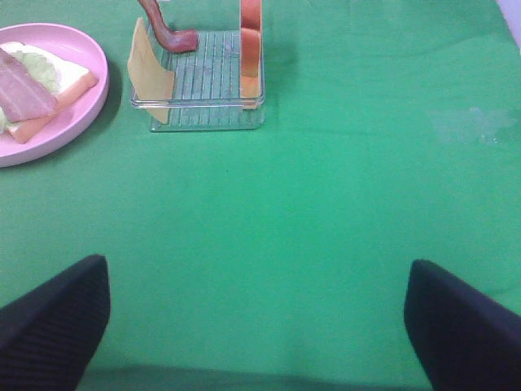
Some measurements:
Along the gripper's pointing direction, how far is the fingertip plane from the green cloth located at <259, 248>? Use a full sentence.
Only counting the approach direction, the green cloth is forward of the fingertip plane by 20.7 centimetres.
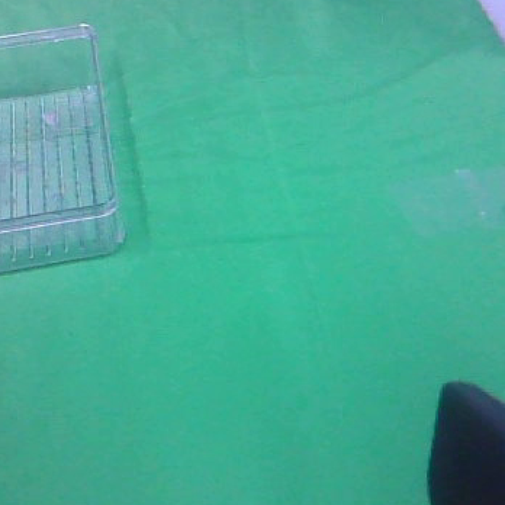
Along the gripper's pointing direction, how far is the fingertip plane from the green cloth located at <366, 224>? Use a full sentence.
Only counting the approach direction, the green cloth is forward of the fingertip plane by 32.3 centimetres.
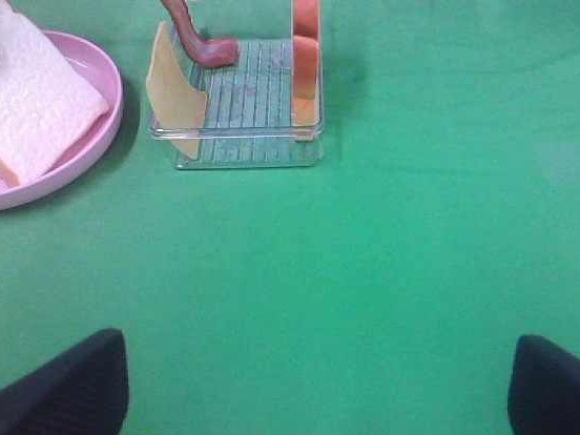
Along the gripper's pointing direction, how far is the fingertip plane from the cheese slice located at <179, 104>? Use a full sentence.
Only counting the approach direction, the cheese slice located at <179, 104> is forward of the fingertip plane by 33.8 centimetres.
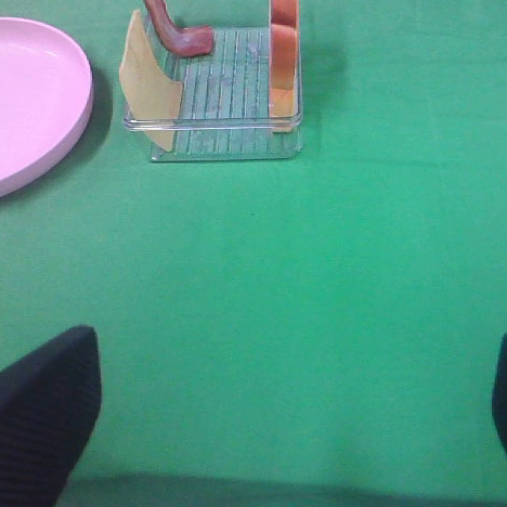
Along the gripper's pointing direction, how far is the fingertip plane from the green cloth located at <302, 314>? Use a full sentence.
Only counting the approach direction, the green cloth is forward of the fingertip plane by 20.8 centimetres.
